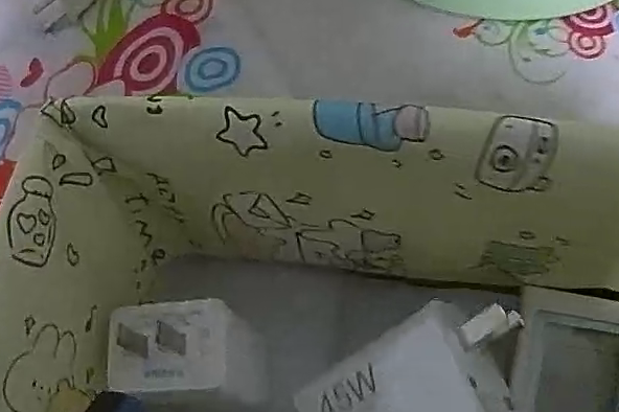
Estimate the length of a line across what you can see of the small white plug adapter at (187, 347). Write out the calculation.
Physical size ≈ 3.0 cm
Opposite edges: (187, 300), (187, 406)
Size in pixels = 406 − 300 = 106 px
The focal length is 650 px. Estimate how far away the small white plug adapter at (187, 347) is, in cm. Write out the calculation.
Depth = focal length × physical size ÷ size in pixels = 650 × 3.0 ÷ 106 = 18.4 cm
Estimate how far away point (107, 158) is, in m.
0.172
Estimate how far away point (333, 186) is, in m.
0.164
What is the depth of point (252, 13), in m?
0.291
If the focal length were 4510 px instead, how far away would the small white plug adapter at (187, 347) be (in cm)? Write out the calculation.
Depth = focal length × physical size ÷ size in pixels = 4510 × 3.0 ÷ 106 = 127.6 cm
